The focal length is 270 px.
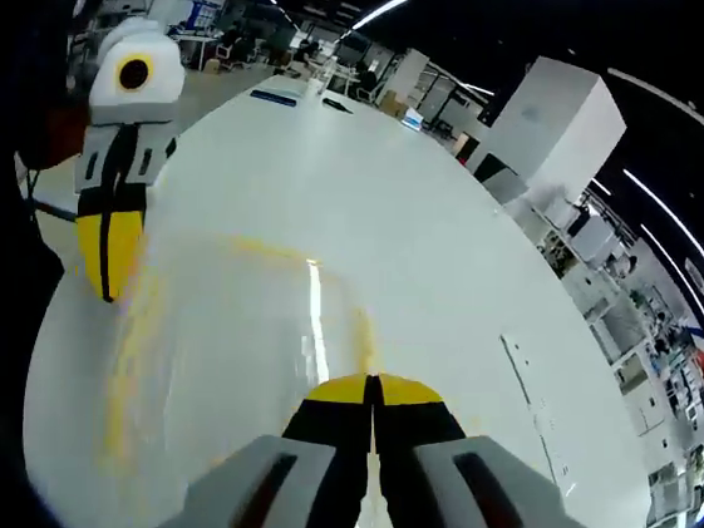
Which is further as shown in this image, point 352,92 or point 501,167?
point 352,92

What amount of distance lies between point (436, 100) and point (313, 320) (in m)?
6.816

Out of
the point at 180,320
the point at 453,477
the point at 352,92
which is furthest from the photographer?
the point at 352,92

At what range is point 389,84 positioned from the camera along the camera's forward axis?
5.354m

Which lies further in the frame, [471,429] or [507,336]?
[507,336]

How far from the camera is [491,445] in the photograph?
52mm

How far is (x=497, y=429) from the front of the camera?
231mm

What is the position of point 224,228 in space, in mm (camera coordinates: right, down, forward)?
(-150, -40, 282)

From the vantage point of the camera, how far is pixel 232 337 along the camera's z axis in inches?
7.96

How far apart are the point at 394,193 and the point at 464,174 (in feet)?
2.667

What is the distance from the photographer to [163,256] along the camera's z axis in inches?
8.62

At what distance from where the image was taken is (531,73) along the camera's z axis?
7.091 ft

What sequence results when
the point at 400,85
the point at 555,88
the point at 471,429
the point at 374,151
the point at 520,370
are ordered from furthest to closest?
1. the point at 400,85
2. the point at 555,88
3. the point at 374,151
4. the point at 520,370
5. the point at 471,429

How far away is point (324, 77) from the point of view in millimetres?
1062

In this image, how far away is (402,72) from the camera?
5.112m

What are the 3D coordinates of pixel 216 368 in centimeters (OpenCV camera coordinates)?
(-10.8, 8.1, 17.8)

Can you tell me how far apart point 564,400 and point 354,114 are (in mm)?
1242

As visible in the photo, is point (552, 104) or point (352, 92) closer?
point (552, 104)

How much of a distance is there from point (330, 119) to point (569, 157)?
2765 millimetres

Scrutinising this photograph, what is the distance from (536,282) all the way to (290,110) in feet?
2.974

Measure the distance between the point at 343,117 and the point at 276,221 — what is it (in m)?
0.787

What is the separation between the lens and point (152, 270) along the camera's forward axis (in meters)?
0.202

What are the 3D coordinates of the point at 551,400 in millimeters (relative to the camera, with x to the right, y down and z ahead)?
(321, 229, 298)
